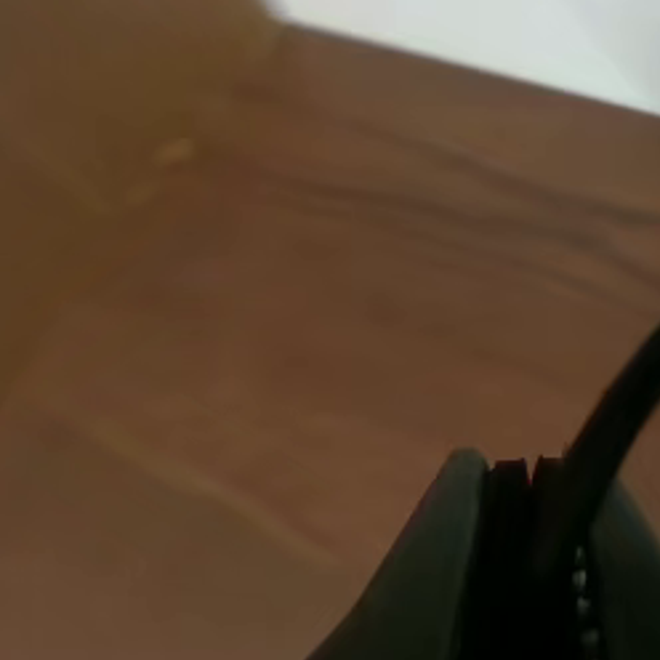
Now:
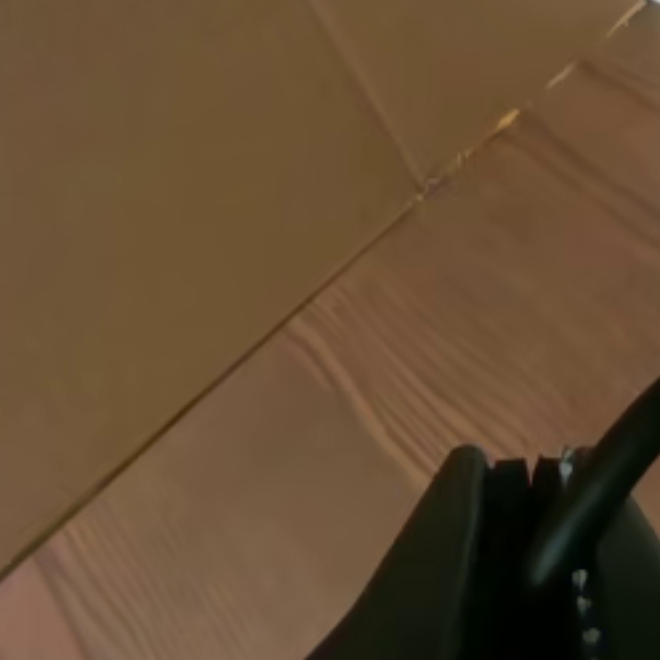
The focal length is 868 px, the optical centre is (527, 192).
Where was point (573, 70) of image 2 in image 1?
[231, 95]
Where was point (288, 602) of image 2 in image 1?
[68, 605]
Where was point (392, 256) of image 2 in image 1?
[101, 292]
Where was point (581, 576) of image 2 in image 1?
on the gripper
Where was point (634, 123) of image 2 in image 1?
[288, 122]
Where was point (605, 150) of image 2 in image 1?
[267, 150]
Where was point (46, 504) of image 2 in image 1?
out of view
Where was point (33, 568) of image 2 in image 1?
out of view
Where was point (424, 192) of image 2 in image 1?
[118, 231]
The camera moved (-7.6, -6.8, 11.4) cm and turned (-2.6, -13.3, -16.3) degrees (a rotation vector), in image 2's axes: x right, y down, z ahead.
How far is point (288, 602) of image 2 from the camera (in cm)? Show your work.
Match in image 1: (68, 605)
Lens distortion: too large to triangulate
Depth: about 46.5 cm
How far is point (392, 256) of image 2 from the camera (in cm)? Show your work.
Match in image 1: (101, 292)
Lens distortion: small
With the camera's turn undone = (101, 292) rotated by (2.6, 13.3, 16.3) degrees = (323, 160)
Disparity in y = 160 - 256 = -96 px
Pixels from centre = 160 - 192 = -32 px
Depth = (focal length * move down - pixels from centre * move ahead) / disparity = (868 * (-6.8) - (-32) * 11.4) / (-96) = (-5902.4 - (-364.8)) / (-96) = -5537.6 / (-96) = 57.7 cm
